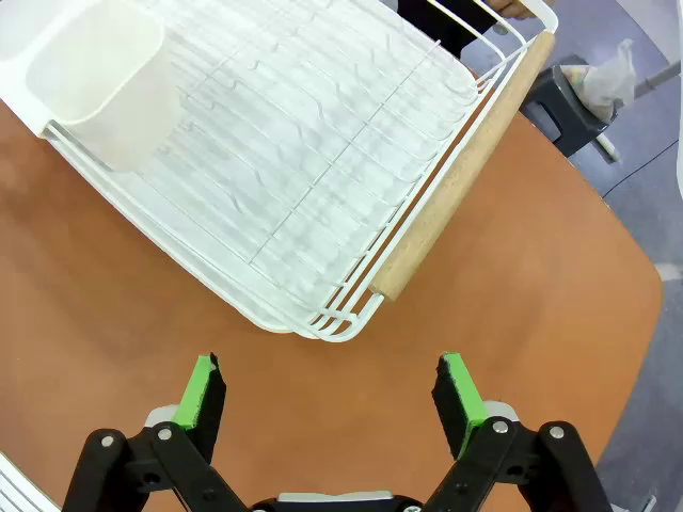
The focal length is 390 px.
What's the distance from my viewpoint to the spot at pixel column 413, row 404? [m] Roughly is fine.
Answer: 0.29 m, roughly.
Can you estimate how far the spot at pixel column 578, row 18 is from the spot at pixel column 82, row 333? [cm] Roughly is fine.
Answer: Around 210 cm.
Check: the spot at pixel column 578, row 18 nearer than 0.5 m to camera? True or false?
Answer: false
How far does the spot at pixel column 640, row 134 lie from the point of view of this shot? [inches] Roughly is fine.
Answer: Maybe 49 in.
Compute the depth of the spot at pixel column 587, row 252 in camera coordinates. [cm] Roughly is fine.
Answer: About 34 cm.
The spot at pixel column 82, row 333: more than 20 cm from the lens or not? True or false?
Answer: true
